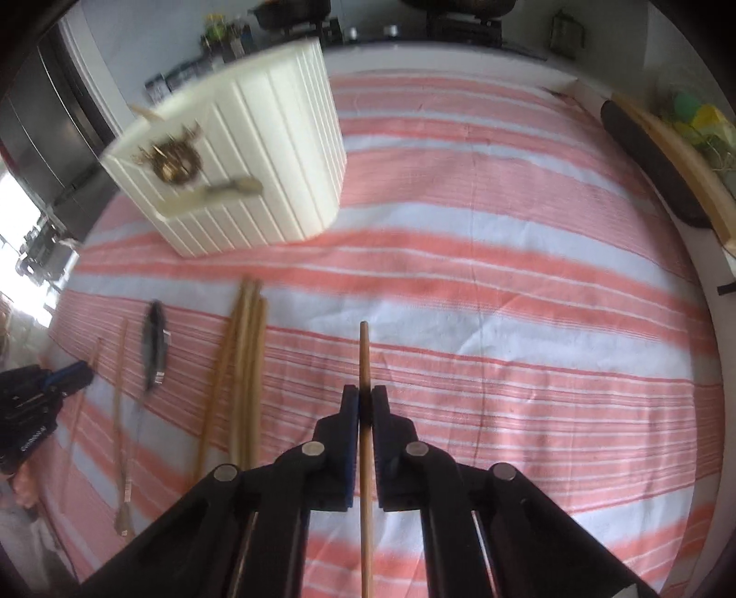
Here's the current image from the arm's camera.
| estimated depth of the spot at pixel (x=471, y=198) | 182 millimetres |
| depth to the spot at pixel (x=137, y=399) | 155 millimetres |
| distance from camera to the spot at pixel (x=537, y=384) | 125 millimetres |
| the spot at pixel (x=384, y=319) depth (from camera) | 155 millimetres |
